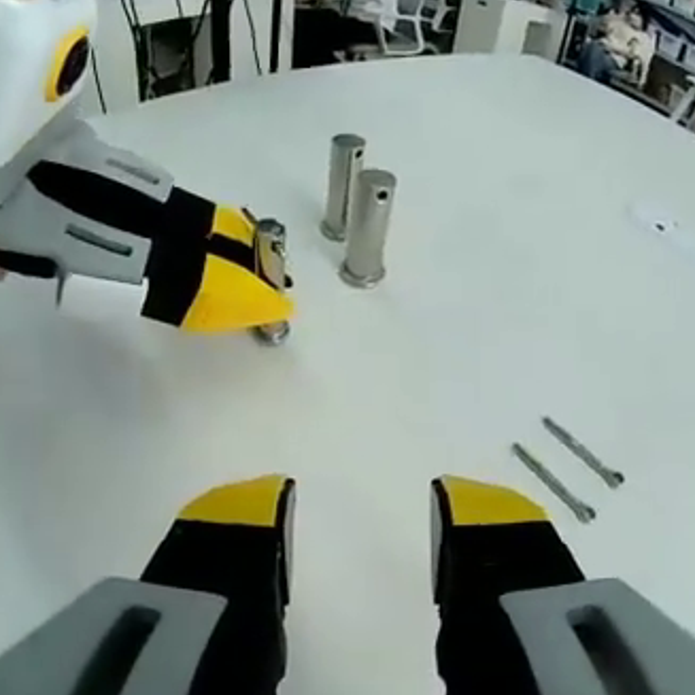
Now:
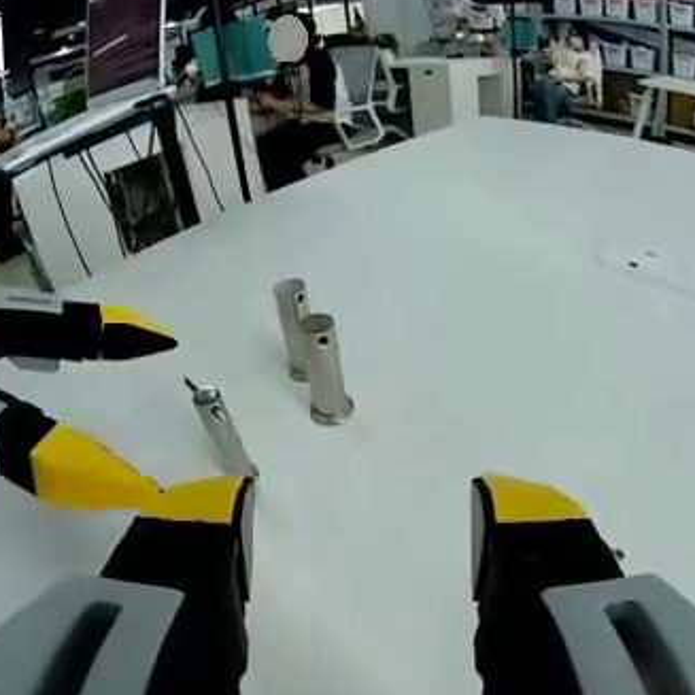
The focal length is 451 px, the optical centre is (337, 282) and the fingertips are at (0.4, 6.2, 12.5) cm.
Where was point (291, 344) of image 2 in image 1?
[333, 200]
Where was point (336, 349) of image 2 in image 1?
[389, 209]
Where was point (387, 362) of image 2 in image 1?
[422, 243]
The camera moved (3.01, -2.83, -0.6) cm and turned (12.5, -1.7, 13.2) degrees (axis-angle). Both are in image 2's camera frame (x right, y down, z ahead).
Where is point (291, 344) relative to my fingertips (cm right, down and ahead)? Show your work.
In image 1: (333, 200)
Lens distortion: small
Without the rotation = (333, 200) rotated by (-12.5, 1.7, -13.2) degrees = (339, 300)
Parallax in x = 339 - 291 = 48 px
Pixels from centre = 339 - 337 = 2 px
Depth = (focal length × move right - pixels from centre × move ahead) / parallax = (451 × 3.01 - 2 × (-0.6)) / 48 = (1357.51 - (-1.2)) / 48 = 1358.71 / 48 = 28.3 cm
Right of the camera = (x - centre x) × depth / focal length = (291 - 337) × 28.3 / 451 = -2.9 cm
Down from the camera = (y - centre y) × depth / focal length = (344 - 282) × 28.3 / 451 = 3.9 cm
Offset = (right, down, depth) - fingertips = (-2.9, 3.9, 28.3) - (0.4, 6.2, 12.5) = (-3.3, -2.3, 15.8) cm
Would closing now pinch that exact spot? no
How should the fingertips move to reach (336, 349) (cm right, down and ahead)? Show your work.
In image 1: (389, 209)
Lens distortion: small
Without the rotation = (389, 209) rotated by (-12.5, 1.7, -13.2) degrees = (395, 296)
Parallax in x = 395 - 336 = 59 px
Pixels from centre = 395 - 337 = 58 px
Depth = (focal length × move right - pixels from centre × move ahead) / parallax = (451 × 3.01 - 58 × (-0.6)) / 59 = (1357.51 - (-34.8)) / 59 = 1392.31 / 59 = 23.6 cm
Right of the camera = (x - centre x) × depth / focal length = (336 - 337) × 23.6 / 451 = -0.1 cm
Down from the camera = (y - centre y) × depth / focal length = (349 - 282) × 23.6 / 451 = 3.5 cm
Offset = (right, down, depth) - fingertips = (-0.1, 3.5, 23.6) - (0.4, 6.2, 12.5) = (-0.5, -2.7, 11.1) cm
Would closing now pinch that exact spot? no
